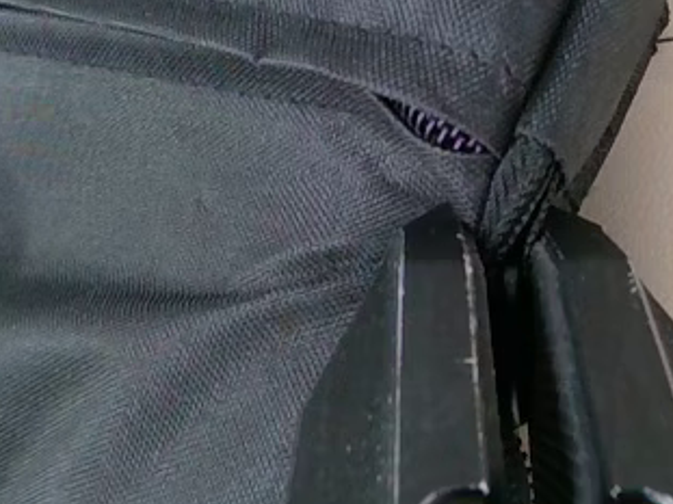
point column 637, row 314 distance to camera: 2.8 in
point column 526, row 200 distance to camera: 3.4 in
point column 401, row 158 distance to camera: 3.8 in
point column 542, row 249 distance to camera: 3.2 in
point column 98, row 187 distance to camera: 5.7 in
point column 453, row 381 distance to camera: 2.7 in
